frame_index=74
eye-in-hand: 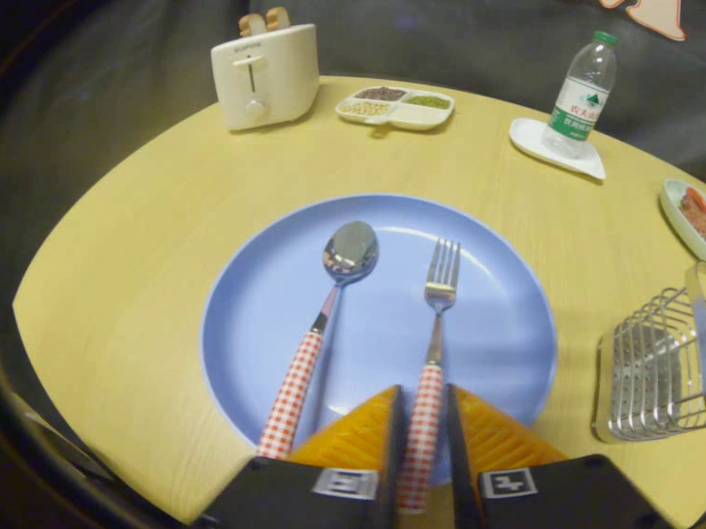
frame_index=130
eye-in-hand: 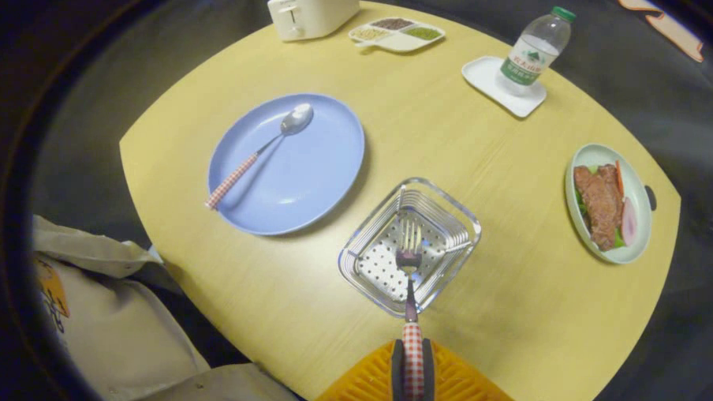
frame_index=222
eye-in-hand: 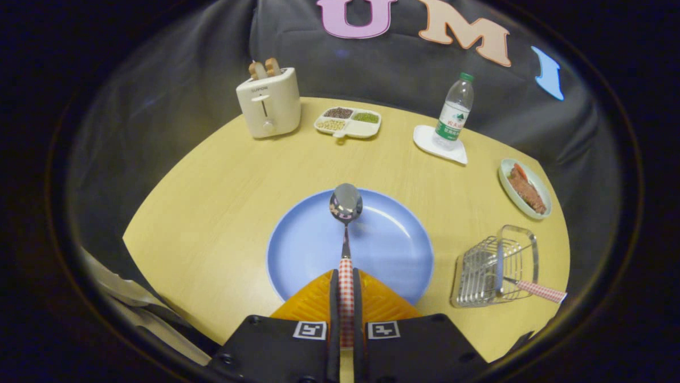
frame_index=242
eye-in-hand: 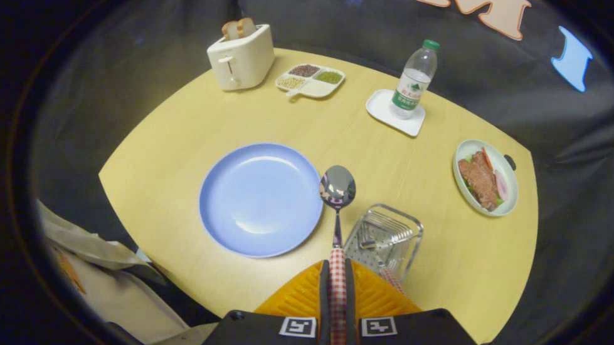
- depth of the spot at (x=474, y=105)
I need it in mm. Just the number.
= 455
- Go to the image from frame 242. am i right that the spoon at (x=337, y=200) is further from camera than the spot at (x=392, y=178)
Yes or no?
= No
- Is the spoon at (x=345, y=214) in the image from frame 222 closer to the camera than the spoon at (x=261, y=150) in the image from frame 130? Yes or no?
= Yes
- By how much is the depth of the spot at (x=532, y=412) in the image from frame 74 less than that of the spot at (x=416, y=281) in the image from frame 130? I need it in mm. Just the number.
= 154
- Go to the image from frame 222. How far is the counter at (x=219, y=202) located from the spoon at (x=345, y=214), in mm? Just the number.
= 243
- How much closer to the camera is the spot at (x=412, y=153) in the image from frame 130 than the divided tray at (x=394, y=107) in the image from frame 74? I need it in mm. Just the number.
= 50
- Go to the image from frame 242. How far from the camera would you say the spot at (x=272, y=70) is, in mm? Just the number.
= 554
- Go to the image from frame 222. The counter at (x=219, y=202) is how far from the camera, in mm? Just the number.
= 291
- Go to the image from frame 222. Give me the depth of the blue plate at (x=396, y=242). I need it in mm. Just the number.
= 242
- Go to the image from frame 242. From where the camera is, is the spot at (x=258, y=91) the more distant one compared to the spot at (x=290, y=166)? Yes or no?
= Yes
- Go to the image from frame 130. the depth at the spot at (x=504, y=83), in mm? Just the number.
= 327
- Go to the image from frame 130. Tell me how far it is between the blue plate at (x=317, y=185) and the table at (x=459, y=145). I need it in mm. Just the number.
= 193
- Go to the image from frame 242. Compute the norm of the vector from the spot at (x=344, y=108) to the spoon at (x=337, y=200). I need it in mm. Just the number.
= 325
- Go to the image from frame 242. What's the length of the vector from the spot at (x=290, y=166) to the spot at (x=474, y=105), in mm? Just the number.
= 601
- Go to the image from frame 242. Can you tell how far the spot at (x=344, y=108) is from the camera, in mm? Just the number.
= 451
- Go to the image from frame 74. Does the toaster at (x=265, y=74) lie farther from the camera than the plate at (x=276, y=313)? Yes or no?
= Yes
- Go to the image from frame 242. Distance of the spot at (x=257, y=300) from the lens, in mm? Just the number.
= 258
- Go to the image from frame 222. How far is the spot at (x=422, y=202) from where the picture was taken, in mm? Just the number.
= 295
